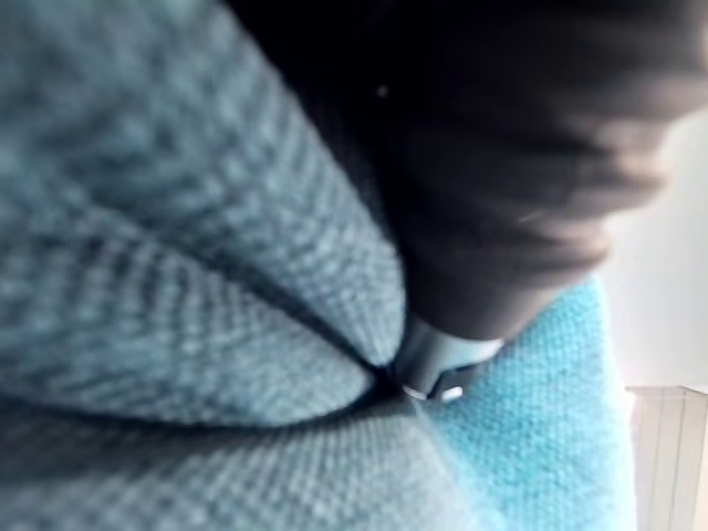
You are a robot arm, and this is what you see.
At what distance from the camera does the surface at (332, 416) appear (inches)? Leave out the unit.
2
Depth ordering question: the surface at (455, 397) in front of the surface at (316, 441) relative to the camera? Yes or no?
No
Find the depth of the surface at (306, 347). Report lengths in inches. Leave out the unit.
2
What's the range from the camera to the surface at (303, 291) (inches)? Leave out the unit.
2
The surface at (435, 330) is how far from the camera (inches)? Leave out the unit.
3
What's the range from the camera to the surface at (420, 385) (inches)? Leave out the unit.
3
